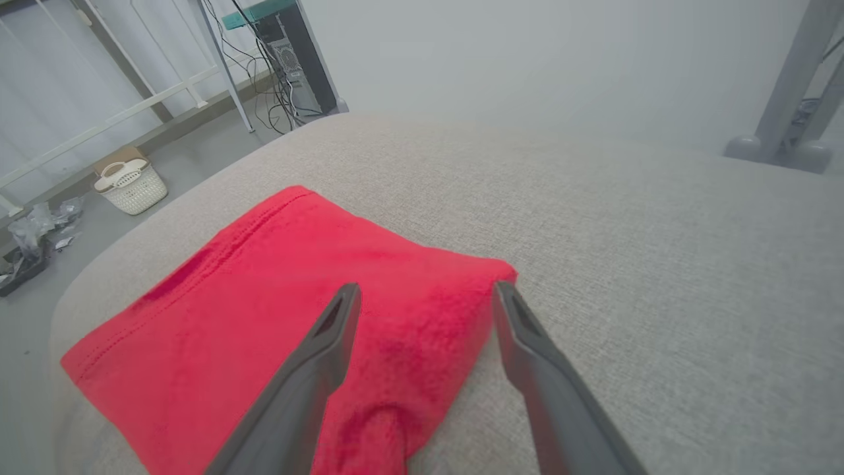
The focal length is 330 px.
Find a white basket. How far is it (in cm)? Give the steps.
Pixel: (130, 185)
Edge pixels: (109, 200), (153, 169)
Size in pixels = √((153 - 109)² + (200 - 169)²) = 54 px
True size ≈ 17.6 cm
Depth = focal length · true size / size in pixels = 330 · 17.6 / 54 = 107.6 cm
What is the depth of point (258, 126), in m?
1.460
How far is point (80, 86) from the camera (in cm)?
132.0
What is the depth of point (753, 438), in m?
0.109
